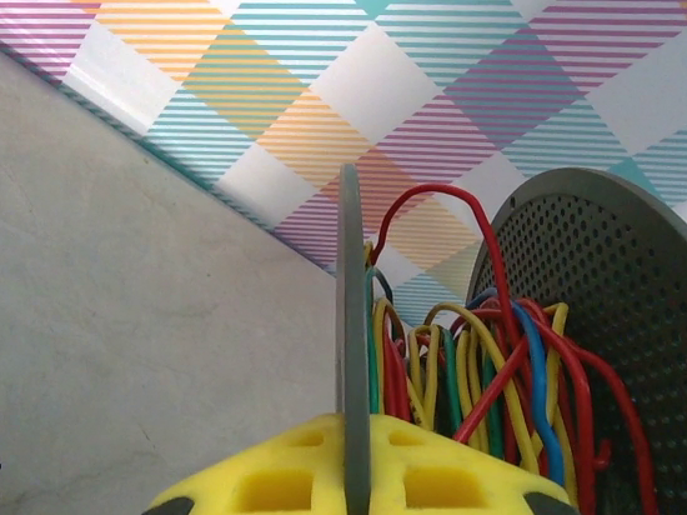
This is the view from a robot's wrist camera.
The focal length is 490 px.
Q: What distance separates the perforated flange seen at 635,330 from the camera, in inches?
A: around 5.0 in
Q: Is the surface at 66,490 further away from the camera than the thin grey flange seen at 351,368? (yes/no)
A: yes
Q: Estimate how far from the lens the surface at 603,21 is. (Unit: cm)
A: around 37.9 cm
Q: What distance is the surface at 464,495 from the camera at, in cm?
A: around 7.0 cm
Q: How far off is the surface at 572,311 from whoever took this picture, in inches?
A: around 6.0 in
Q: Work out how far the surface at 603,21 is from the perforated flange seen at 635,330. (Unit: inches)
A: around 13.7 in
